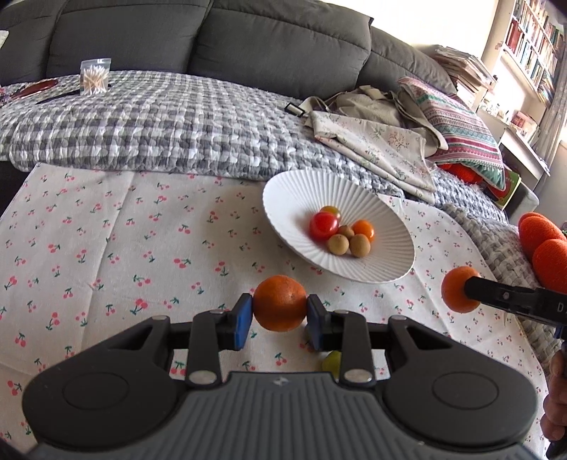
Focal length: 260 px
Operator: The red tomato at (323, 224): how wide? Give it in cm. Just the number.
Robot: 3.6
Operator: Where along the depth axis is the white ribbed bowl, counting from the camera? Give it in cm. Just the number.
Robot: 36.5
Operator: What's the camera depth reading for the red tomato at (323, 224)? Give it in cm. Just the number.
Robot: 32.4
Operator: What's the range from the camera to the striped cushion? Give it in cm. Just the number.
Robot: 58.4
